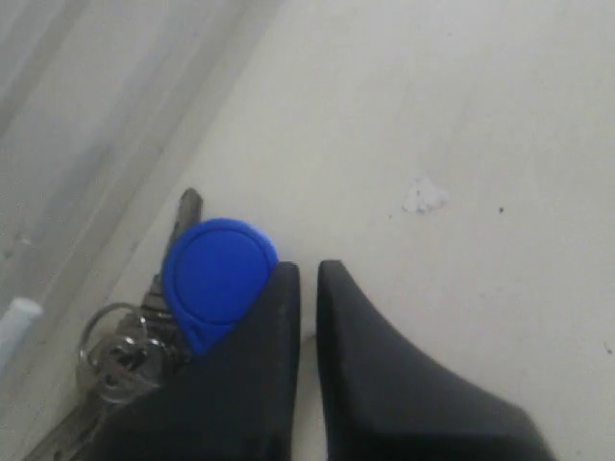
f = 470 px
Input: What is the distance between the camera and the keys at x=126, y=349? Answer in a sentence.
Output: The distance between the lens and the keys at x=126, y=349 is 0.127 metres.
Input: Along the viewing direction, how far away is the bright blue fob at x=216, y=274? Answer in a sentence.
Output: From where the picture was taken, the bright blue fob at x=216, y=274 is about 0.128 metres away.
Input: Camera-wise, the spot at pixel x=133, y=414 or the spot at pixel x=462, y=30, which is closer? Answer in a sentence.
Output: Comparing how far the spot at pixel x=133, y=414 and the spot at pixel x=462, y=30 are from the camera, the nearer is the spot at pixel x=133, y=414.
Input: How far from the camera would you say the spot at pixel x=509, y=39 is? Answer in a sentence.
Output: The z-distance from the camera to the spot at pixel x=509, y=39 is 0.142 metres.
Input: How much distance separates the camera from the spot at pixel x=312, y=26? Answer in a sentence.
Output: The estimated depth of the spot at pixel x=312, y=26 from the camera is 0.147 metres.
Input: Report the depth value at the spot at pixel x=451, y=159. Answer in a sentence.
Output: From the look of it, the spot at pixel x=451, y=159 is 0.136 metres from the camera.
